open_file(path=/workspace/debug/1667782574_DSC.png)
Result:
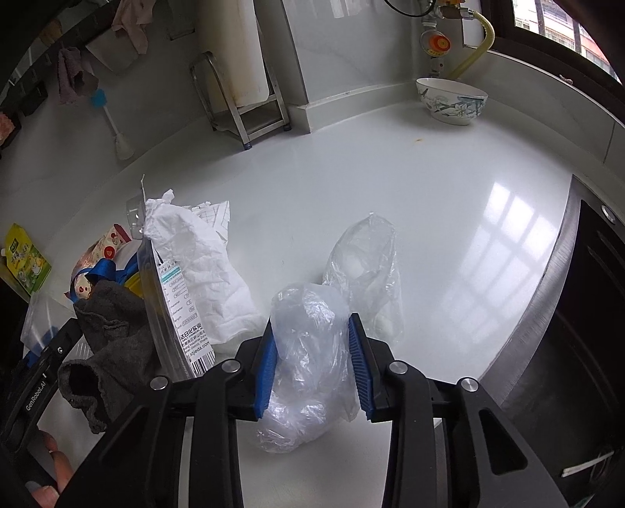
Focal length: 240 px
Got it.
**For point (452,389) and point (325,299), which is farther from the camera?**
point (325,299)

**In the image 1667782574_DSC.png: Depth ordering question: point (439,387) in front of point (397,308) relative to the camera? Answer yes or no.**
yes

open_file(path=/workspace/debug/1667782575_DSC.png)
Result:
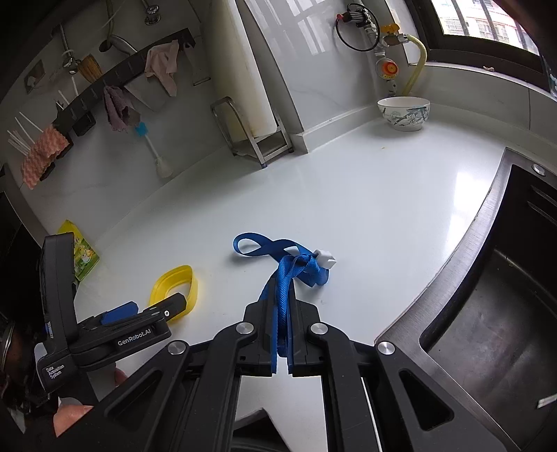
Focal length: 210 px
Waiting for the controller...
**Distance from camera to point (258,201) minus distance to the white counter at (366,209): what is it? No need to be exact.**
around 4 inches

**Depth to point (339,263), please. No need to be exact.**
around 8 inches

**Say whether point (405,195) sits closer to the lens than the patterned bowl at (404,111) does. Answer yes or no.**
yes

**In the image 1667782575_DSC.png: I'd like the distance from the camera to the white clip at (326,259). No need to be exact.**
around 7 inches

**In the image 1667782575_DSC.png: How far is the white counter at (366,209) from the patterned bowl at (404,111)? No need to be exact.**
around 10 inches

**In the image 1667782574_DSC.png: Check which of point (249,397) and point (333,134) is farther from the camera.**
point (333,134)

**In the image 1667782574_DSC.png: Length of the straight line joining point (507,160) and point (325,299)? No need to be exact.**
around 12 inches

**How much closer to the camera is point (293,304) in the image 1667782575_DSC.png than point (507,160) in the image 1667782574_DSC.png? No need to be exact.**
4 inches

